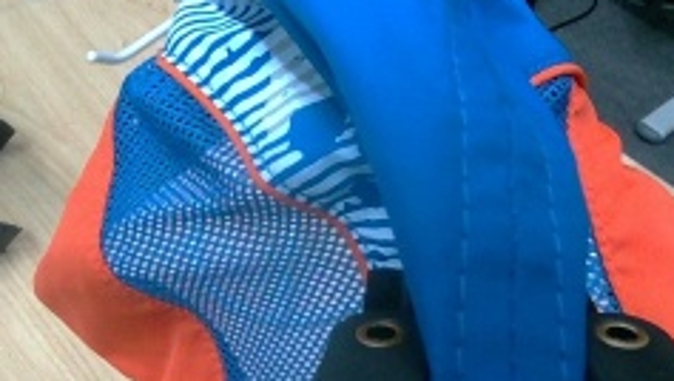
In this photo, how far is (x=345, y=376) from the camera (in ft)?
0.23

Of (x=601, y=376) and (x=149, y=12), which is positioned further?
(x=149, y=12)

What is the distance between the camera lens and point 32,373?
355 mm

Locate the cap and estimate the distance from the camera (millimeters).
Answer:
(470, 154), 76 millimeters

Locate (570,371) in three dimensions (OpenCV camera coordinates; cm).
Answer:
(2.7, 2.1, 6.8)

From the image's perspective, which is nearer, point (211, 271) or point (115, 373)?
point (211, 271)

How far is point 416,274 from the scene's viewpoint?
73mm

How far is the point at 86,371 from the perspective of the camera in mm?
357

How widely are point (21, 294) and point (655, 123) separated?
1444 mm

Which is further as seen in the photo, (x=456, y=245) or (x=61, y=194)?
(x=61, y=194)

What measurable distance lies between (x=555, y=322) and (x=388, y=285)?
30 mm

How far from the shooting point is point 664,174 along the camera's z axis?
4.474 feet

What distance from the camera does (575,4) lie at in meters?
1.84

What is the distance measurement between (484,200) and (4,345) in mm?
367

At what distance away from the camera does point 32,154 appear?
1.534 ft

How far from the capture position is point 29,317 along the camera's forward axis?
14.88 inches

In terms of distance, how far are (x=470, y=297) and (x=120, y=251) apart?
92 mm

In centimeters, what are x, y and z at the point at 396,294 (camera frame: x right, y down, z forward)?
(0.9, 1.6, 9.2)
